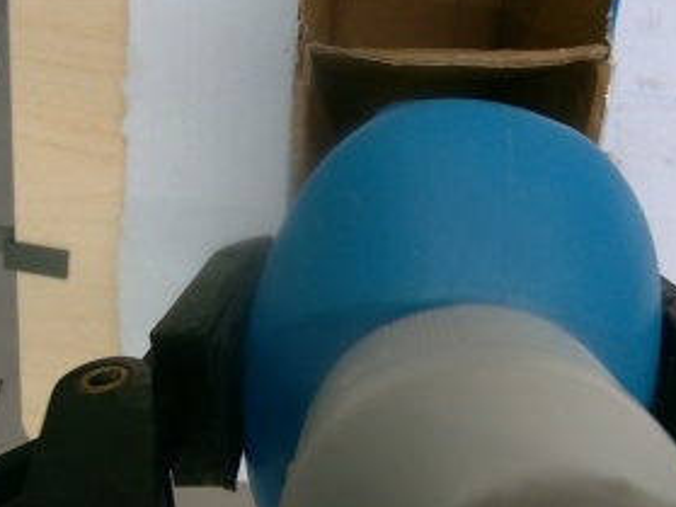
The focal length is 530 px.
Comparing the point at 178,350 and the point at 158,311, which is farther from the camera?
the point at 158,311

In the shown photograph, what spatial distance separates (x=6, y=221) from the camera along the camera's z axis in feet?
3.589

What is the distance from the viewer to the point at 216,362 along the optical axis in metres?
0.072

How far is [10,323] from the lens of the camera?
1.140 metres

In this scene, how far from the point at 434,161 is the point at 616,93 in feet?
0.991

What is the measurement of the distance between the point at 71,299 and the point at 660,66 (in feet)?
1.396

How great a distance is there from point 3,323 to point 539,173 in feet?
4.274

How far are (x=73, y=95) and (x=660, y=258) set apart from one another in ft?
1.325

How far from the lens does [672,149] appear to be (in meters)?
0.319

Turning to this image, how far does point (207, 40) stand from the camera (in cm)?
33.1

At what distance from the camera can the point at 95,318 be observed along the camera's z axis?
393mm

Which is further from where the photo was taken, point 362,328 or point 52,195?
point 52,195

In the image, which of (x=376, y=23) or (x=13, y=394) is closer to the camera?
(x=376, y=23)

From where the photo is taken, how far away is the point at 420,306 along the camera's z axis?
0.067 m

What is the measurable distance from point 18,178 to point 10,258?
58 mm

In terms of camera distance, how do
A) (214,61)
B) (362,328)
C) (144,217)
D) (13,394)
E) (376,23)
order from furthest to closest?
(13,394) > (144,217) > (214,61) > (376,23) > (362,328)

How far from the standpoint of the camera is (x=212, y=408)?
73mm

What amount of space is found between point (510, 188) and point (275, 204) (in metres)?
0.287

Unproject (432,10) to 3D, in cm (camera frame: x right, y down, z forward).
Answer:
(5.7, -14.4, 30.6)

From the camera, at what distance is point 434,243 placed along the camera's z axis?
69mm

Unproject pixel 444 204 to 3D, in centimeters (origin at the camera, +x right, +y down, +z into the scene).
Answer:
(1.4, -0.7, 7.0)

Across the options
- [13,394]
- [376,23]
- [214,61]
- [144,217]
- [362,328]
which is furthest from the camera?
[13,394]

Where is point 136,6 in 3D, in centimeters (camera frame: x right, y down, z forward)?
(-12.5, -15.5, 33.1)
